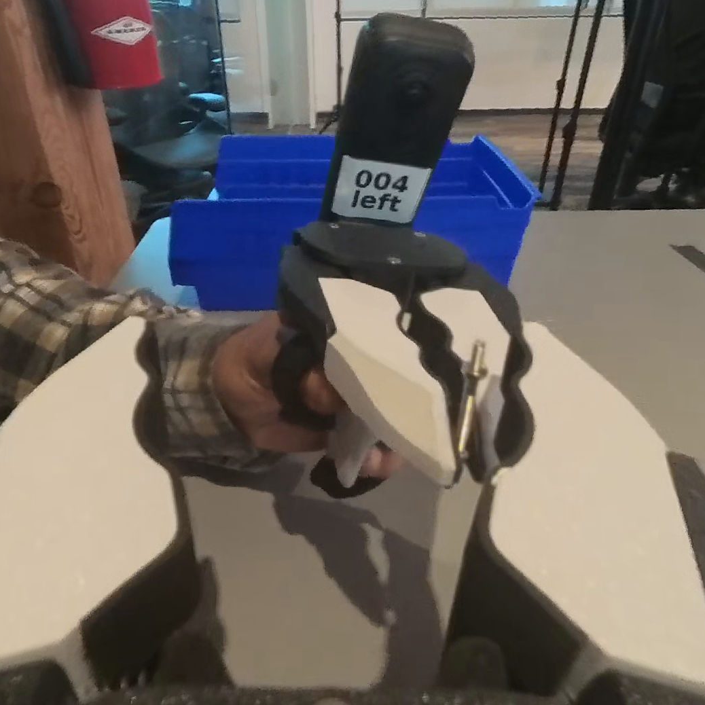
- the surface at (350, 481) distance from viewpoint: 7.4 in
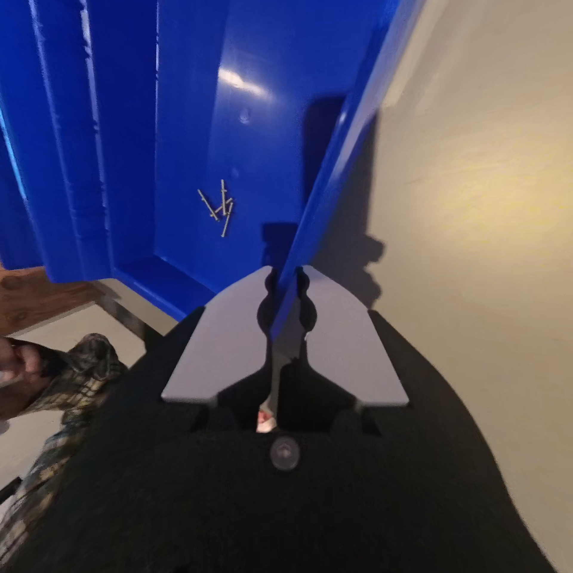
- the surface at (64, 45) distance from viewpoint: 6.1 in
